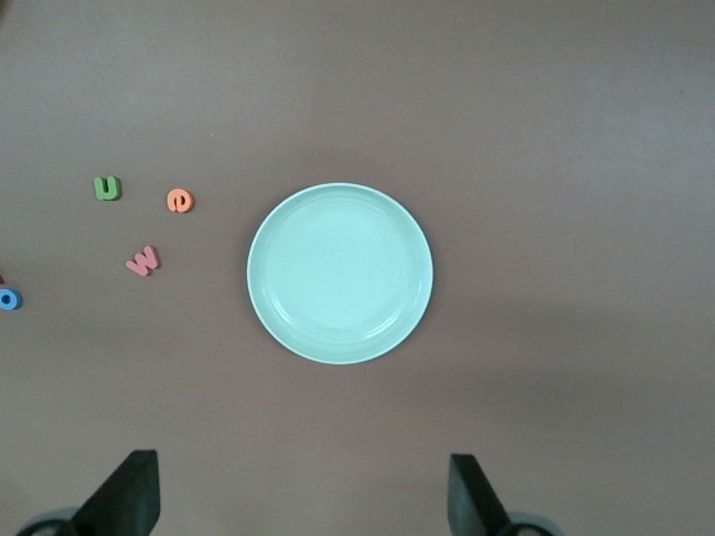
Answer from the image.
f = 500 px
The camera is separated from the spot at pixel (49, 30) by 19.8 inches.
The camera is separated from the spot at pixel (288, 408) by 23.1 inches.
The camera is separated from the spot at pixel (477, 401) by 23.0 inches.
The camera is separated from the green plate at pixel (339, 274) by 21.7 inches.
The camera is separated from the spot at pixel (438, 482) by 23.8 inches.
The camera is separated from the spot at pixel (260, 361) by 22.6 inches.
